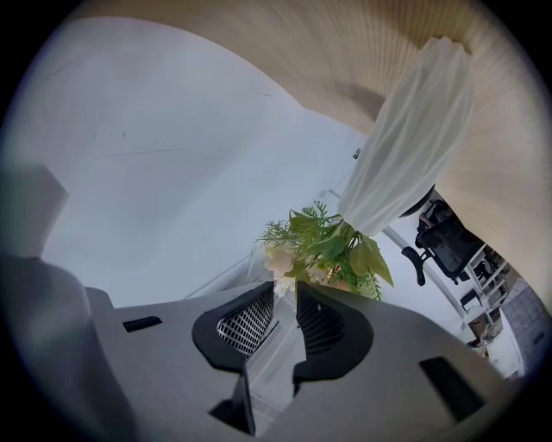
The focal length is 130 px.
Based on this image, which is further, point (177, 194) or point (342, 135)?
point (342, 135)

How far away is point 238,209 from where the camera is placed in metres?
0.73

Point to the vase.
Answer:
(405, 139)

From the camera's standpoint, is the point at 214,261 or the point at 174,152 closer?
the point at 174,152

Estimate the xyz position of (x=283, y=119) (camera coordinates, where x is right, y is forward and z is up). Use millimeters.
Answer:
(9, 517, 477)

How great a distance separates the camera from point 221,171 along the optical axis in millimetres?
469

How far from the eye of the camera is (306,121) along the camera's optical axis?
0.64m

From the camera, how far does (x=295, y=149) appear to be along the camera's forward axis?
77.5cm

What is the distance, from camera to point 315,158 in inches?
43.36

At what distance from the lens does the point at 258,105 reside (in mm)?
378

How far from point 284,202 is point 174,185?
964 millimetres

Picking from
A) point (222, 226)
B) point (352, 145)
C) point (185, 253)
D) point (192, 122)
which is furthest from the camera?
point (352, 145)

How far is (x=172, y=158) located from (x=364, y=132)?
0.66 m

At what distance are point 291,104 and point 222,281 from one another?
174.7 centimetres

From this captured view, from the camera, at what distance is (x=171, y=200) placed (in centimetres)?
36.5

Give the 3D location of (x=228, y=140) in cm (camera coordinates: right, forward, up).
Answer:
(-18.6, 40.2, 29.0)

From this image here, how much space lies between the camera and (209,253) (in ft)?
2.51

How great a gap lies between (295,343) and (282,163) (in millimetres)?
2771
